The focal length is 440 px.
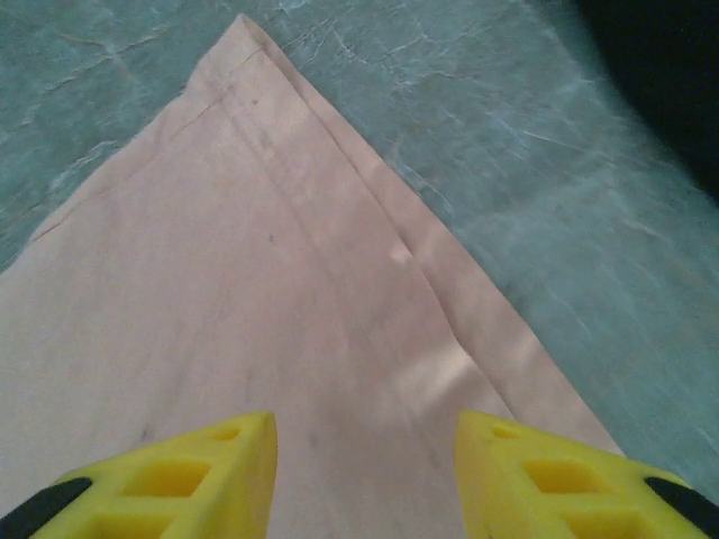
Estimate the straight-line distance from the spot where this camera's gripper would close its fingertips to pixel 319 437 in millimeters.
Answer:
59

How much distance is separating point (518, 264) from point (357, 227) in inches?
2.12

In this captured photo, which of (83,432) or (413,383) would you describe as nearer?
(413,383)

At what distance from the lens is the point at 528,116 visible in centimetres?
14.1

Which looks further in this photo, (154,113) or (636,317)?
(154,113)

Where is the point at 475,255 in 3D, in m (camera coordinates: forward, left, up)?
(0.140, -0.036, 0.003)

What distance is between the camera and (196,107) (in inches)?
6.80

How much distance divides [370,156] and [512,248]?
0.06m

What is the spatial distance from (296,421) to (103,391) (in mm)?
80

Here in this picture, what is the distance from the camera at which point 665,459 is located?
0.12 meters

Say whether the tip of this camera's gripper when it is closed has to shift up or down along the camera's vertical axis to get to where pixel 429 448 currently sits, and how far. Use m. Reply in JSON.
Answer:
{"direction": "down", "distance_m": 0.022}

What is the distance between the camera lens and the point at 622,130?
0.13 m

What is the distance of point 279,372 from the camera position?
152 millimetres

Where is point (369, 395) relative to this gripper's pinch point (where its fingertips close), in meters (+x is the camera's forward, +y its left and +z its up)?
(0.050, -0.001, -0.007)

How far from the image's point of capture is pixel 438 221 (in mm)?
144

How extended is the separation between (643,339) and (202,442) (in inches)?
4.74

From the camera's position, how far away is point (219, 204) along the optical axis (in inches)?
6.50

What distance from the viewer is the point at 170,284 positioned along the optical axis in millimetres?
166

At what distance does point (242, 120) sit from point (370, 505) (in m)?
0.14

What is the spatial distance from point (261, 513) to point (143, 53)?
185 mm

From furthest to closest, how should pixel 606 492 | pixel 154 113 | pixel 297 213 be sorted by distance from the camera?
pixel 154 113, pixel 297 213, pixel 606 492

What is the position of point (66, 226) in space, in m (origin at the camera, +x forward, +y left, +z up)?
(0.182, 0.124, 0.017)

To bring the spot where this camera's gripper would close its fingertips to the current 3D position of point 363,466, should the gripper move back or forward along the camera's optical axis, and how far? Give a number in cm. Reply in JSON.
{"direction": "forward", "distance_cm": 4.8}

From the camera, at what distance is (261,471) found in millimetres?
81

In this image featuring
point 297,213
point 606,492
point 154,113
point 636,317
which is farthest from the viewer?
point 154,113

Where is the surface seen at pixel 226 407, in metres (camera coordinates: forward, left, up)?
(0.155, 0.049, -0.050)

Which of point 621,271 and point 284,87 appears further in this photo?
point 284,87
